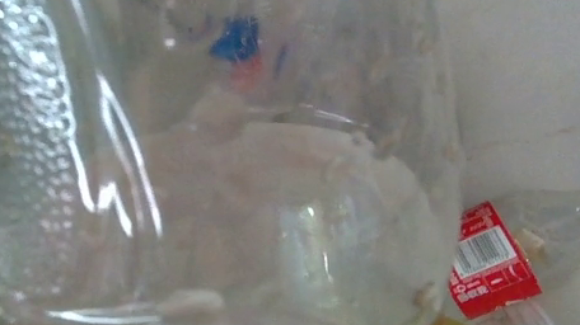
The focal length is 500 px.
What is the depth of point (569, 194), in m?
0.33
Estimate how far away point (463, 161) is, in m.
0.37
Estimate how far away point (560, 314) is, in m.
0.31
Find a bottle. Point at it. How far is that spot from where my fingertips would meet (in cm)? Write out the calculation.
Where the fingertips would meet: pixel (241, 321), depth ≈ 9.4 cm
Bottle: pixel (523, 239), depth ≈ 29.3 cm
Forward = object depth - fingertip depth = 29.3 - 9.4 = 19.9 cm
Right of the fingertips ≈ 17.0 cm
Down from the fingertips ≈ 2.3 cm
Distance = sqrt(forward^2 + right^2 + down^2) = sqrt(19.9^2 + 17.0^2 + 2.3^2) = 26.3 cm
